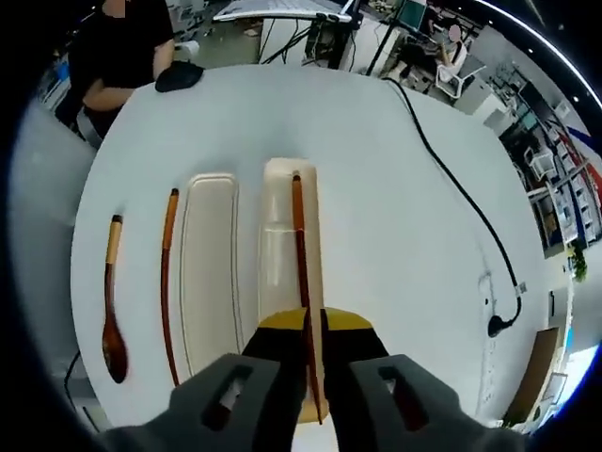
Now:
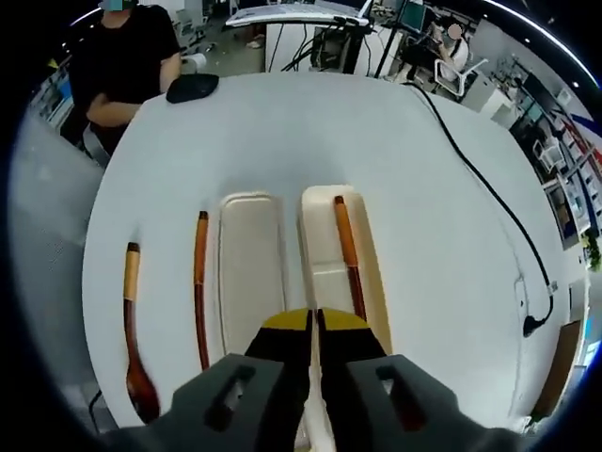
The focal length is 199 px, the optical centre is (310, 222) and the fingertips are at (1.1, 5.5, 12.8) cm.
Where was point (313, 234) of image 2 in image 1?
[269, 202]
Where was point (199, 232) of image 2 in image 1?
[170, 206]
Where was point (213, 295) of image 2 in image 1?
[176, 258]
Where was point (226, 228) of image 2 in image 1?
[191, 204]
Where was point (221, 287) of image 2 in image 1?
[184, 252]
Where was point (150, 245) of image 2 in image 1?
[130, 218]
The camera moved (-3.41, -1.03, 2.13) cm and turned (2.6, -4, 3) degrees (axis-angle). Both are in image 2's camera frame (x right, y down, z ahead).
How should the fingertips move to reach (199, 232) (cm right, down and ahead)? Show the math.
In image 1: (170, 206)
Lens distortion: too large to triangulate
Estimated depth ≈ 15.2 cm
Right of the camera ≈ -9.5 cm
Down from the camera ≈ 0.8 cm
Offset = (right, down, depth) − fingertips = (-9.5, 0.8, 15.2) − (1.1, 5.5, 12.8) = (-10.6, -4.7, 2.4) cm
Between the fingers? no
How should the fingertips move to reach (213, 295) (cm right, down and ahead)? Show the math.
In image 1: (176, 258)
Lens distortion: large, but it mostly cancels out here
With the camera's turn undone = (176, 258) rotated by (-2.6, 4, -3) degrees = (196, 272)
Parallax in y = 272 − 295 = -23 px
Pixels from centre = 272 − 222 = 50 px
Depth = (focal length × move down − pixels from centre × move ahead) / parallax = (199 × (-1.03) − 50 × 2.13) / (-23) = (-204.97 − 106.5) / (-23) = -311.47 / (-23) = 13.5 cm
Right of the camera ≈ -7.6 cm
Down from the camera ≈ 5.7 cm
Offset = (right, down, depth) − fingertips = (-7.6, 5.7, 13.5) − (1.1, 5.5, 12.8) = (-8.7, 0.2, 0.7) cm
Between the fingers? no
